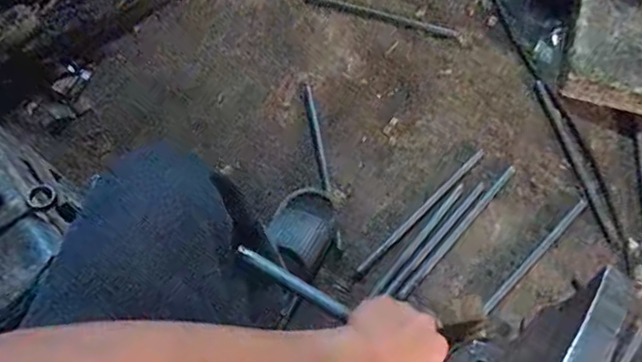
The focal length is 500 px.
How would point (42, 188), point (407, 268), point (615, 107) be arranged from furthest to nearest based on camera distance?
point (615, 107) > point (407, 268) > point (42, 188)

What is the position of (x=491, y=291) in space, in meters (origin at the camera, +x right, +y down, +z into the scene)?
(0.292, 0.189, 0.865)

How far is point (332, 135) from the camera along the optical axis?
38.25 inches

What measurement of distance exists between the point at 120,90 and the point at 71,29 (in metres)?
0.17

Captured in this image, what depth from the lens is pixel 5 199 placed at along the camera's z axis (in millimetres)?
505

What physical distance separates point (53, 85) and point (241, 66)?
0.35 m

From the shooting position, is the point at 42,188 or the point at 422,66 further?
the point at 422,66

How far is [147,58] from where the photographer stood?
1007 mm

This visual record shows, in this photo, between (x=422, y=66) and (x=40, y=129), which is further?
(x=422, y=66)

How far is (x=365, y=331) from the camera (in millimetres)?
427

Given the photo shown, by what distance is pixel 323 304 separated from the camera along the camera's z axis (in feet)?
1.55

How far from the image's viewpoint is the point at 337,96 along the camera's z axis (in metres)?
1.01

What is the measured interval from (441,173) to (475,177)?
6.3cm

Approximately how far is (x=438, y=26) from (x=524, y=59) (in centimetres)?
19.0

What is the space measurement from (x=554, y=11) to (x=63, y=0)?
1.01 meters

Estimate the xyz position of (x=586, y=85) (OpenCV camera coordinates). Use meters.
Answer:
(0.513, -0.183, 0.974)

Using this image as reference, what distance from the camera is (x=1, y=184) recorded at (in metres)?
0.51

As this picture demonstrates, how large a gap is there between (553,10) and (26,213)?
1.06m

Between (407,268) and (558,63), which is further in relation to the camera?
(558,63)

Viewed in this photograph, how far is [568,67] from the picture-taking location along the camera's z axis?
100.0cm

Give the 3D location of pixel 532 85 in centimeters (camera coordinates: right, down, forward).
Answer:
(42.9, -19.3, 102.5)

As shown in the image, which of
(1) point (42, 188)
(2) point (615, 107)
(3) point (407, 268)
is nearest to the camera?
(1) point (42, 188)

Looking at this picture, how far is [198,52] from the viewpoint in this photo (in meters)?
1.01
